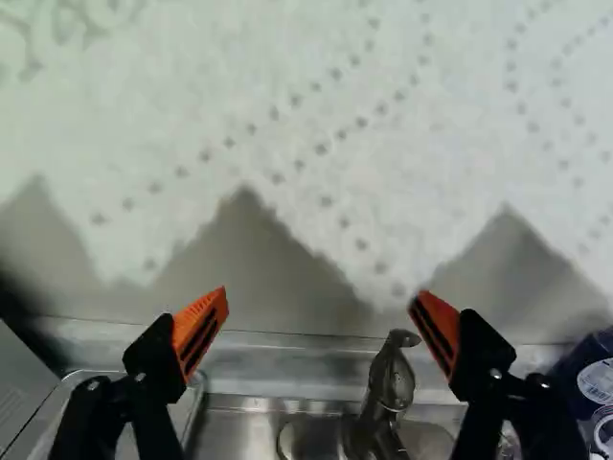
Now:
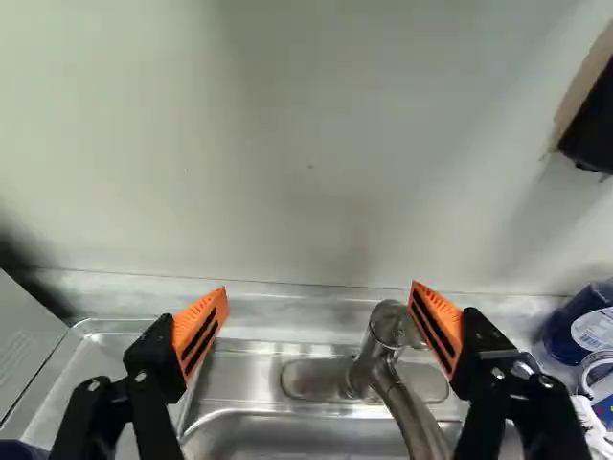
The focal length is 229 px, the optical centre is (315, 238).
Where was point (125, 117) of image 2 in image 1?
[140, 182]
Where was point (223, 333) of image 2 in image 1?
[217, 388]
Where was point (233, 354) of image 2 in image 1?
[227, 412]
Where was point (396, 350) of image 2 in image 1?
[398, 412]
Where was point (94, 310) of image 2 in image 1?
[88, 361]
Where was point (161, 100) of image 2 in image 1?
[173, 169]
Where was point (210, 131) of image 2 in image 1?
[216, 195]
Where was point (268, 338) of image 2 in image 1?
[264, 394]
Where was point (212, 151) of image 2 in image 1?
[217, 212]
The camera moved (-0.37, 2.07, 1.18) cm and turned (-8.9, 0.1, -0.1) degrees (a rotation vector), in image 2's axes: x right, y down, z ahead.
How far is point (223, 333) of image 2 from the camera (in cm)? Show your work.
In image 1: (217, 388)
Lens distortion: small
Without the rotation = (217, 388) rotated by (8.9, -0.1, 0.1) degrees = (224, 341)
Disparity in y = 341 - 333 = 8 px, too small to triangulate
Estimated depth ≈ 40.1 cm
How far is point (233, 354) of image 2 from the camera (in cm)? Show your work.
In image 1: (227, 412)
Lens distortion: small
Without the rotation = (227, 412) rotated by (8.9, -0.1, 0.1) degrees = (235, 361)
Disparity in y = 361 - 354 = 7 px, too small to triangulate
Estimated depth ≈ 37.8 cm
